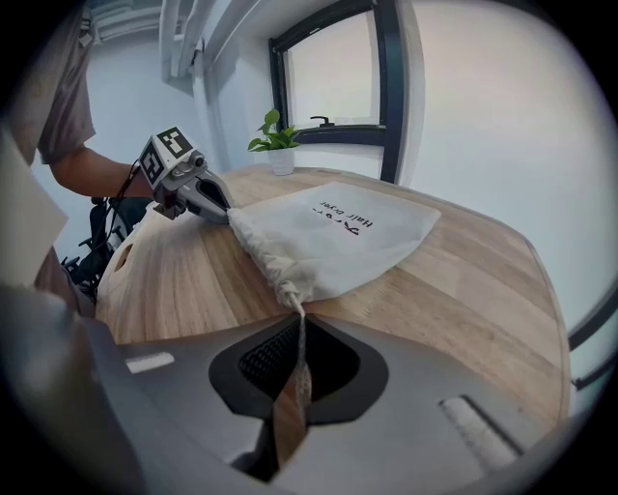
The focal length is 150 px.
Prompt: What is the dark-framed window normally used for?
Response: Letting in light and air.

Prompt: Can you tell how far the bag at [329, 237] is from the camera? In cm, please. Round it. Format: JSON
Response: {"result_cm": 18}

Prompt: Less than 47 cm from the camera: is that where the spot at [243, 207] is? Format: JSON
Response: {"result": true}

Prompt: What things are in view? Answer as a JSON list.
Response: ["white drawstring bag", "wooden table", "potted plant", "window", "person's arm", "hand-held gripper with black-and-white markers", "pipes"]

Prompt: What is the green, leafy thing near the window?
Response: It is a plant in a white pot.

